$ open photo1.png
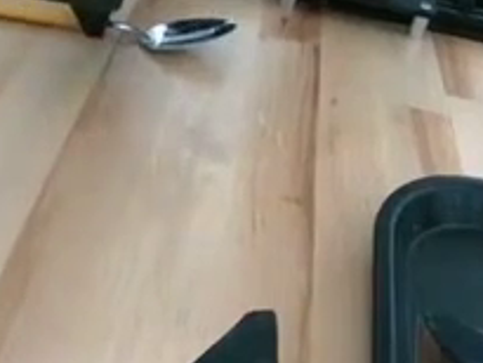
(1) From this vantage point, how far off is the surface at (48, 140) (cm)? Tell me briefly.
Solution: 41.7 centimeters or so.
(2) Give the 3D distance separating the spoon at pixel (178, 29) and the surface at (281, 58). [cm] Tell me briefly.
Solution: Just about 7.5 centimeters.
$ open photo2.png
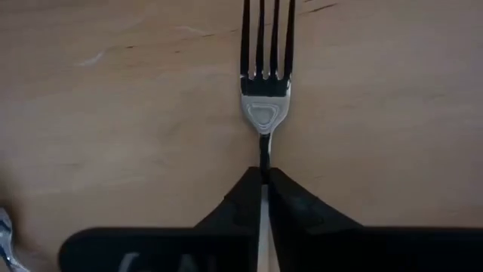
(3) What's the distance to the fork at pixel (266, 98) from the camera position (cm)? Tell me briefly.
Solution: Maybe 10.3 centimeters.
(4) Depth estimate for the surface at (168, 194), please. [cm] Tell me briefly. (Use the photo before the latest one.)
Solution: Maybe 40.0 centimeters.
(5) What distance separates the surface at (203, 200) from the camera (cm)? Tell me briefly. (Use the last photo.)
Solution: 11.7 centimeters, roughly.
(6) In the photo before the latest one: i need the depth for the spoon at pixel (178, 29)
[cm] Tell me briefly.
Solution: About 52.2 centimeters from the camera.
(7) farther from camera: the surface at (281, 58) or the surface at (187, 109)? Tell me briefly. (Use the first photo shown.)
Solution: The surface at (281, 58) sits farther back.
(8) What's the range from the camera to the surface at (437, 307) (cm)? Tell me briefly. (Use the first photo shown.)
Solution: 36.6 centimeters, roughly.
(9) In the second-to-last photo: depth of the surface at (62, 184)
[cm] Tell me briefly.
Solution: About 39.1 centimeters.
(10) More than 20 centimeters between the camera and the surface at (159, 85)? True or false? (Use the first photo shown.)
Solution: true
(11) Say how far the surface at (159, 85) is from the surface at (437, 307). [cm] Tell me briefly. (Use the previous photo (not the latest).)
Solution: About 22.1 centimeters.
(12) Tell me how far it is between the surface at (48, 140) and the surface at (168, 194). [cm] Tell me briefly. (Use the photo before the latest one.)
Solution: I'd say 7.4 centimeters.
